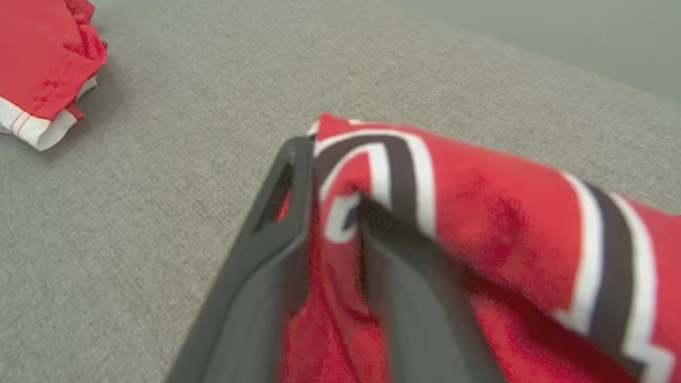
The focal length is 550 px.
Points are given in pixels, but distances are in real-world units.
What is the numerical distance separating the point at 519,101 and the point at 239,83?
0.15 m

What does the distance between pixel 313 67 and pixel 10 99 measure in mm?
161

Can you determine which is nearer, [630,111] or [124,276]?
[124,276]

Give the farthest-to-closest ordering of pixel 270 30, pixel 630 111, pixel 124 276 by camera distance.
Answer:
1. pixel 270 30
2. pixel 630 111
3. pixel 124 276

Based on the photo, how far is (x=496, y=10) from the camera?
0.61 metres

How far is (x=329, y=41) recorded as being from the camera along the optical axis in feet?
1.09

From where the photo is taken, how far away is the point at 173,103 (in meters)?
0.30

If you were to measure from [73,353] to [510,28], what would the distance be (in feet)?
1.82

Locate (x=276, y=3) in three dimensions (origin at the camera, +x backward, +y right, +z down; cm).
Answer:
(-38.6, -4.7, -13.6)

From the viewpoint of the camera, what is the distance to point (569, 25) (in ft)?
1.84

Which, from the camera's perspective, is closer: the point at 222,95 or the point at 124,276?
the point at 124,276

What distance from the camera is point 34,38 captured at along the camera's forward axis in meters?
0.29

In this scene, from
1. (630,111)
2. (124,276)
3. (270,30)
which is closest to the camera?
(124,276)

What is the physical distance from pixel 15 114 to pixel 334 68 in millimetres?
168

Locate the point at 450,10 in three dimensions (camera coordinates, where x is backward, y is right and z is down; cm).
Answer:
(-64.6, 13.3, -21.6)

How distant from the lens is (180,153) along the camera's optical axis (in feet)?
0.88

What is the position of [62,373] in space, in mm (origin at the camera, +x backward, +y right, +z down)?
(-194, -95, 62)

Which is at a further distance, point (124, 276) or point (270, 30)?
point (270, 30)

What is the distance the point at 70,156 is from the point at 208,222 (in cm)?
9.8

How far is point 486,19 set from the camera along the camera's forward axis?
0.62 metres

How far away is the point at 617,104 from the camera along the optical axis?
0.27m

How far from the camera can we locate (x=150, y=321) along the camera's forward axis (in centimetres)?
20.4

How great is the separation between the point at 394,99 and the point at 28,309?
188mm
